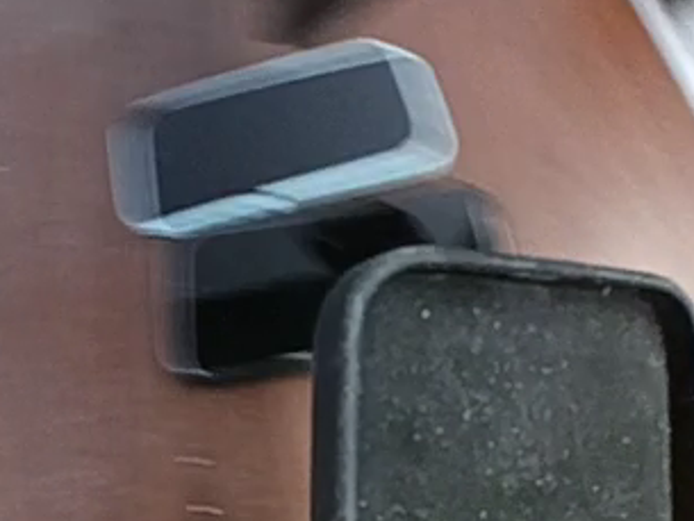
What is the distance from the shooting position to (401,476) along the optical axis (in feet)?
0.37

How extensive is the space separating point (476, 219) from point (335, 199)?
0.07m

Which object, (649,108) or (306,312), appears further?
(649,108)

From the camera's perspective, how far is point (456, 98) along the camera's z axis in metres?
0.38

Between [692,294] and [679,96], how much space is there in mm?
111

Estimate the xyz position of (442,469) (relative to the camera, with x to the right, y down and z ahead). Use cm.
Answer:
(1.5, 3.2, 11.5)

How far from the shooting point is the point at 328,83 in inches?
14.98

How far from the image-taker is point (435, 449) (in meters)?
0.12

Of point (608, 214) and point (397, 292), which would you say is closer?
point (397, 292)

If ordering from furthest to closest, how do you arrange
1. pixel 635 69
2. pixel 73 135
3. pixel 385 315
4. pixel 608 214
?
1. pixel 73 135
2. pixel 635 69
3. pixel 608 214
4. pixel 385 315

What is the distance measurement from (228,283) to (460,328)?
0.761ft

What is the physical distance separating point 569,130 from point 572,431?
0.883 feet

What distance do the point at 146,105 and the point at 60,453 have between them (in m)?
0.19

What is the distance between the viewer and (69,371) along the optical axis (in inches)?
13.45

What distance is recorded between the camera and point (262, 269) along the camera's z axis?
1.120 feet

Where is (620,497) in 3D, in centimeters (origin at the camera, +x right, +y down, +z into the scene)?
(4.9, 4.3, 12.8)

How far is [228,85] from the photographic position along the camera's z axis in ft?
1.27

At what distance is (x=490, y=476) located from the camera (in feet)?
0.39

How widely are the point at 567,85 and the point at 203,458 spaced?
255mm

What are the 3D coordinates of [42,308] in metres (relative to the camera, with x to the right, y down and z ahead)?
(-0.150, 0.026, 0.357)

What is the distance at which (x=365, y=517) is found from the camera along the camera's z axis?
108 mm

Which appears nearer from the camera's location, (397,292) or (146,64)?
(397,292)

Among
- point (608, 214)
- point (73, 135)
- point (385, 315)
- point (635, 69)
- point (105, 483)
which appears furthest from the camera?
point (73, 135)
